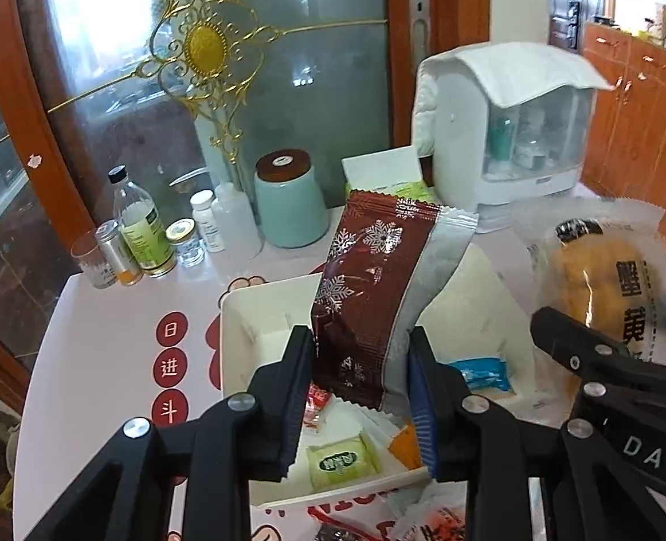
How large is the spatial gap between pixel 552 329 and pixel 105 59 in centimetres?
62.3

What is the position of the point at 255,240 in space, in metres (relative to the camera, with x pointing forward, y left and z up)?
(0.569, 0.127, 0.048)

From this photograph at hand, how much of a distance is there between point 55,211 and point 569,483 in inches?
28.90

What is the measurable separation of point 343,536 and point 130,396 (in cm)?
32.2

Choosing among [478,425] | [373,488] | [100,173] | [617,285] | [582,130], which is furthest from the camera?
[100,173]

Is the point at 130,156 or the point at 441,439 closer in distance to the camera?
the point at 441,439

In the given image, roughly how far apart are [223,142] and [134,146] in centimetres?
15.8

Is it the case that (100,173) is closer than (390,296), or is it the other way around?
(390,296)

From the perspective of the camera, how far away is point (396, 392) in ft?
0.35

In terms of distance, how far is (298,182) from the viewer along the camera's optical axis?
0.50 meters

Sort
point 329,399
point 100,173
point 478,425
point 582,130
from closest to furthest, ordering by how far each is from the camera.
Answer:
point 478,425, point 329,399, point 582,130, point 100,173

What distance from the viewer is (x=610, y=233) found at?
4.45 inches

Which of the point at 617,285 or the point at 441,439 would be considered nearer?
the point at 441,439

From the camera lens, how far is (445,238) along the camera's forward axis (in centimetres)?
11.0

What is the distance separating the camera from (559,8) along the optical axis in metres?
1.75

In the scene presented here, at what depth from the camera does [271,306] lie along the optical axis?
422 millimetres

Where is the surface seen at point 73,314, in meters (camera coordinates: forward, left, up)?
(0.515, 0.476, -0.089)

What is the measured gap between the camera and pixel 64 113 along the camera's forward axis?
418 millimetres

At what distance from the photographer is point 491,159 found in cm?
45.1

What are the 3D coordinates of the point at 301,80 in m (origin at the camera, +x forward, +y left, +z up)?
(0.510, 0.055, 0.305)

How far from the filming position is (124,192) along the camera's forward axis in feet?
1.53

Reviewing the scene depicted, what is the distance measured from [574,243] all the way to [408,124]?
0.54 m
